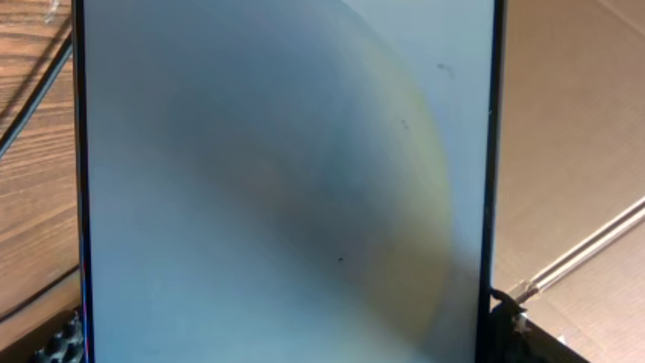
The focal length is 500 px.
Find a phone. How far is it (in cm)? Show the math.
Position in the image: (290, 8)
Opposite edges: (79, 160), (495, 160)
Apparent span = 495 - 79 = 416 px
Physical span ≈ 6.8 cm
Distance from the camera = focal length * physical span / apparent span = 500 * 6.8 / 416 = 8.2 cm
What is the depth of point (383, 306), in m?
0.086
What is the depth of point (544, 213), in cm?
80.9
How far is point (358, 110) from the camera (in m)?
0.079
